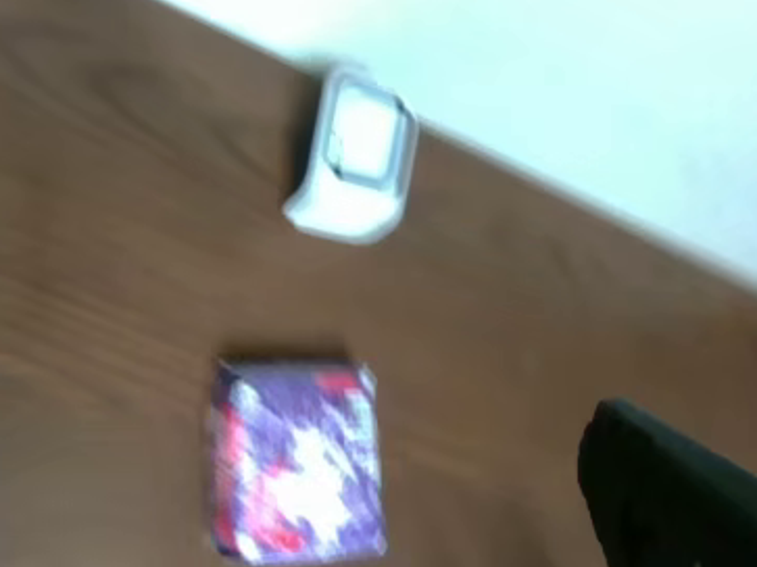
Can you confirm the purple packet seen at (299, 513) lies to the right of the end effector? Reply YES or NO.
YES.

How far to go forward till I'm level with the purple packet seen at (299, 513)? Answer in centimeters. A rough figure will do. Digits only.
25

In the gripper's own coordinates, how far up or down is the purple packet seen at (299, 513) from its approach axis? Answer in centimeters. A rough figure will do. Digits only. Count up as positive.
-32

